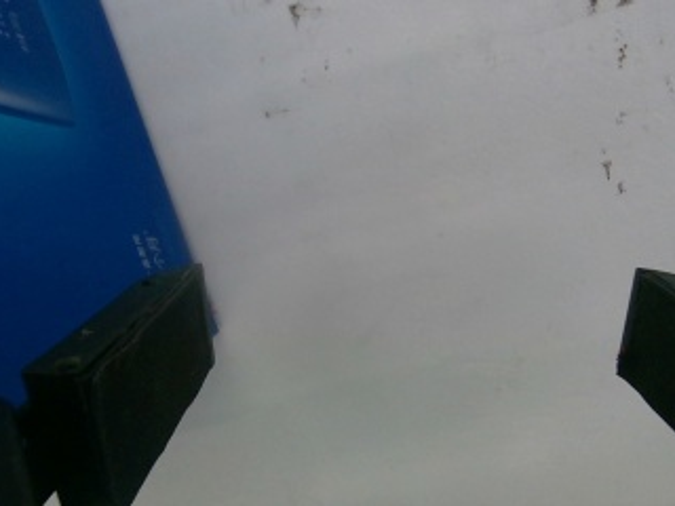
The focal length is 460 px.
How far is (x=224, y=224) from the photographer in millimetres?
211

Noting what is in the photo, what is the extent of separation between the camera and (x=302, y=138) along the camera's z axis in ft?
0.652

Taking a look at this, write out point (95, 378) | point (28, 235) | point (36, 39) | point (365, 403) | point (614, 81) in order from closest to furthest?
1. point (95, 378)
2. point (28, 235)
3. point (36, 39)
4. point (614, 81)
5. point (365, 403)

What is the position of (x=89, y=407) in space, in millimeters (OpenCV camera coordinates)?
(-32, 20, 62)

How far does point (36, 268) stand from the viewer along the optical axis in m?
0.134

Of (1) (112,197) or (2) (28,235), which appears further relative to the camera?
(1) (112,197)

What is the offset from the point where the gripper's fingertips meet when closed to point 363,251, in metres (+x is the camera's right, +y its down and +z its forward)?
(-0.005, -0.008, 0.091)

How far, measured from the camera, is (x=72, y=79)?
168mm

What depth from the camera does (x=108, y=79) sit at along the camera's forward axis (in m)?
0.190

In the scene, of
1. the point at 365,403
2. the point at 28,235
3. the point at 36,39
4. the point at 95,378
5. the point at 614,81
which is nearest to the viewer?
the point at 95,378

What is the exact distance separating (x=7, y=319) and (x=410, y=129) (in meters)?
0.151

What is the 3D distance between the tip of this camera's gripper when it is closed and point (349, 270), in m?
0.094

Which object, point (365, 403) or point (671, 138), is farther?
point (365, 403)

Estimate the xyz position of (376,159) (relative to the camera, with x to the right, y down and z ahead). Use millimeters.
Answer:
(17, -40, 196)

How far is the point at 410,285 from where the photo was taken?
0.203m

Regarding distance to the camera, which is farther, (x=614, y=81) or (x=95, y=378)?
(x=614, y=81)

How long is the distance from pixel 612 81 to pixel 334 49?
114 mm

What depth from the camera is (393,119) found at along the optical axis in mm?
192

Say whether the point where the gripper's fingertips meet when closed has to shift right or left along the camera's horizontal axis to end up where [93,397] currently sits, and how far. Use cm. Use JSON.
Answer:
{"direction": "left", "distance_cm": 4.9}

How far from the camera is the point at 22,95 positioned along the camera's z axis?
0.144 meters

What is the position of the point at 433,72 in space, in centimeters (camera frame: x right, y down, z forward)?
(4.0, -7.4, 18.6)

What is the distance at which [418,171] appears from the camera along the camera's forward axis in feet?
0.636

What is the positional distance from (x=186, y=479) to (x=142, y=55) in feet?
0.672

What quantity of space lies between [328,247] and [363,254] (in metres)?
0.016

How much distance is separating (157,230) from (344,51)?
0.352 feet

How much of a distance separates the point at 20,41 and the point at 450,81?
0.150m

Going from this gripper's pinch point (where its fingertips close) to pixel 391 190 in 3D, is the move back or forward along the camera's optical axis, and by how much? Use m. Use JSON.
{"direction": "forward", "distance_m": 0.084}
